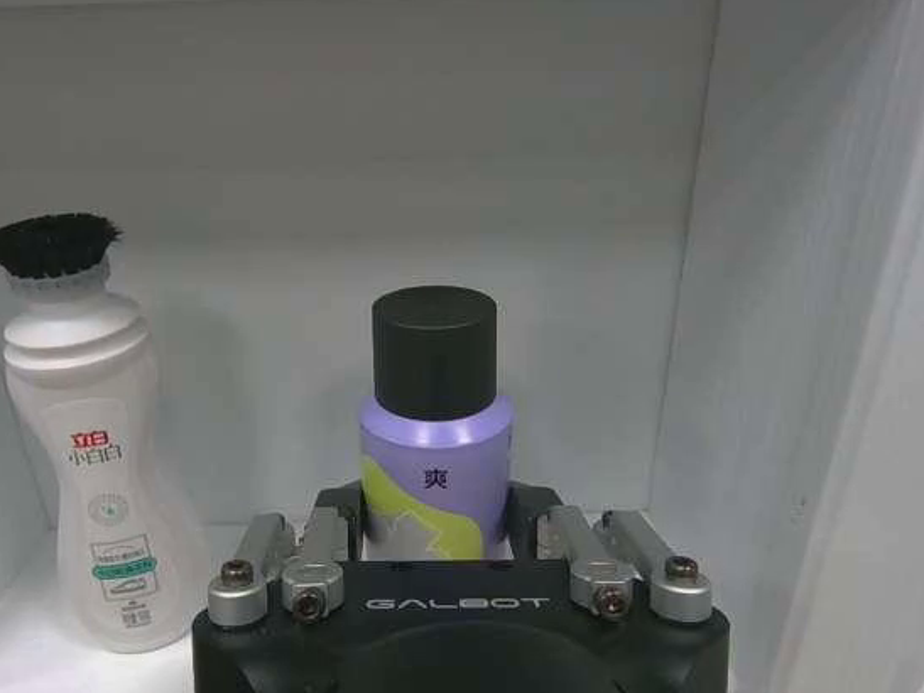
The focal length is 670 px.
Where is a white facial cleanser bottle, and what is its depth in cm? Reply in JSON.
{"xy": [81, 374], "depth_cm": 18.4}
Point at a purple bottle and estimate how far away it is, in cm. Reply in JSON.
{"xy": [438, 421], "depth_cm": 19.2}
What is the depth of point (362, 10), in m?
0.216
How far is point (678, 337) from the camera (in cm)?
25.8
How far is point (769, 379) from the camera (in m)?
0.190
